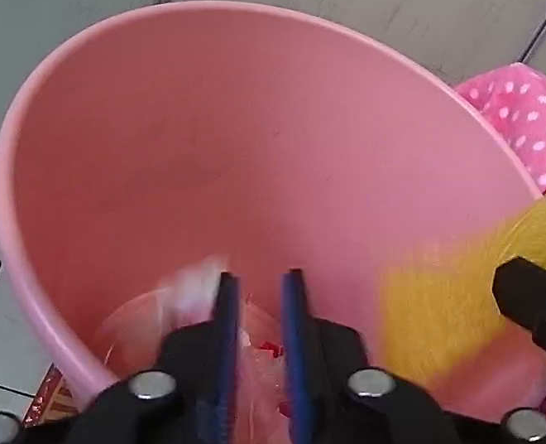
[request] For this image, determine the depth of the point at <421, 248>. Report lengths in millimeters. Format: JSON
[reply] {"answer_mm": 269}
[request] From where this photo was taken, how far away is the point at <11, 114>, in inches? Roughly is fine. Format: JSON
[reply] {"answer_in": 6}
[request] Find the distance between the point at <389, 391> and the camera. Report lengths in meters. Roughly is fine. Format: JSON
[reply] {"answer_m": 0.08}
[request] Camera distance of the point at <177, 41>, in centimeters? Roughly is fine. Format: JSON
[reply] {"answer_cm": 22}
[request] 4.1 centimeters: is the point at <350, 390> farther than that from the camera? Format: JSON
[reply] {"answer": true}
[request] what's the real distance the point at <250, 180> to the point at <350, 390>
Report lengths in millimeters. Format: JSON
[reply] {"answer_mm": 241}
